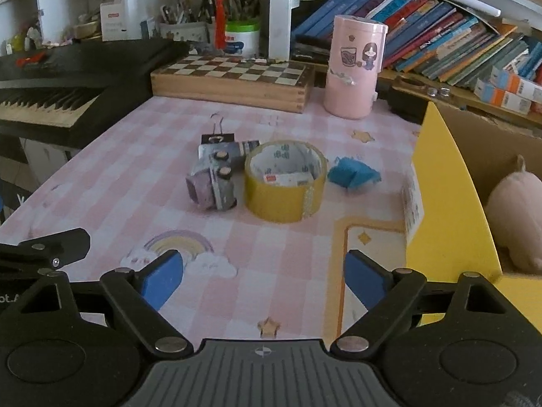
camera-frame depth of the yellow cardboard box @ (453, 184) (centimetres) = 18.8
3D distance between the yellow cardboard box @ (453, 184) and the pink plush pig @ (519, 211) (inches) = 5.1
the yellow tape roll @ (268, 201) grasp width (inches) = 3.0
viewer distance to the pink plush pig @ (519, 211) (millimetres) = 225
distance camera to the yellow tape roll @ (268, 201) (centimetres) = 29.0
